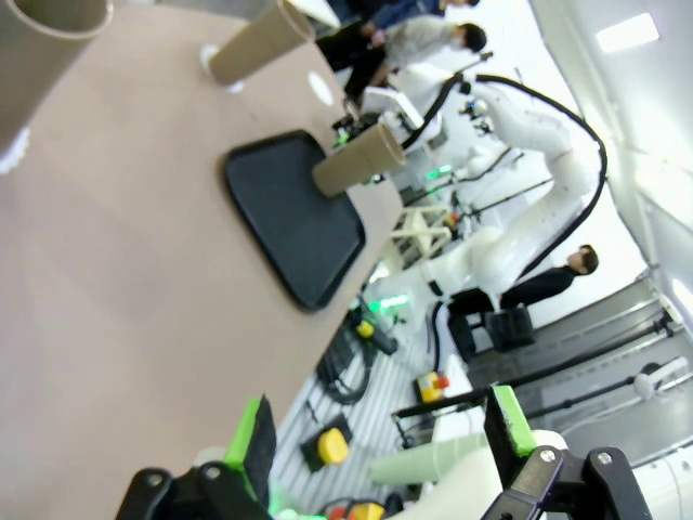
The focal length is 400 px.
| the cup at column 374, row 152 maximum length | 169 mm |
